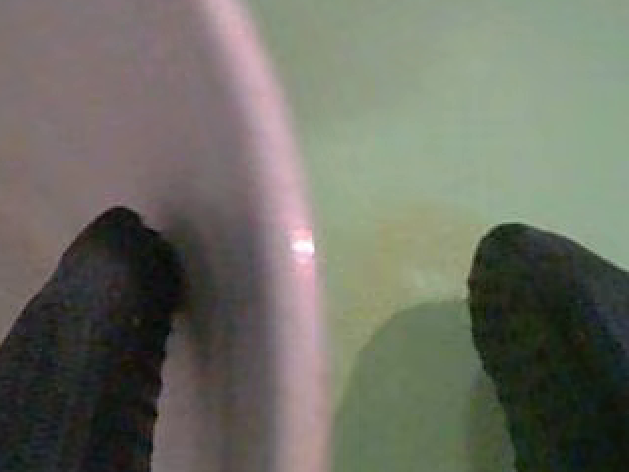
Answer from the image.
What's the depth to the spot at column 102, row 342, in millimetres? Roughly is fine. Number only.
72

distance camera the spot at column 252, row 225
Give it in millimetres. Roughly is fine. Number only.
67

depth of the spot at column 2, row 365
Give it in millimetres. Roughly is fine. Number only.
70

I want to know how far the spot at column 2, row 365 is from the spot at column 383, row 443. Give it in millimetres. Roughly is fine. Number only.
55

Quick one: depth of the spot at column 127, row 318, in millimetres? Roughly is fine. Number only.
79

Tell me the distance from the camera to the spot at column 383, row 443. Give it in millimetres. Roughly is fine. Number only.
107

